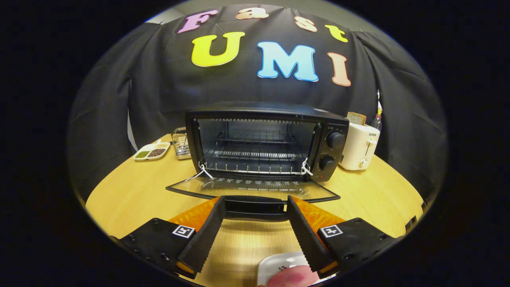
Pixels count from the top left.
farther from camera (the white toaster @ (x=358, y=147) vs pixel (x=260, y=101)): pixel (x=260, y=101)
farther from camera (pixel (x=342, y=175) vs pixel (x=292, y=217)): pixel (x=342, y=175)
farther from camera (pixel (x=339, y=220) vs pixel (x=209, y=72)): pixel (x=209, y=72)
farther from camera (pixel (x=164, y=216) vs pixel (x=302, y=58)): pixel (x=302, y=58)
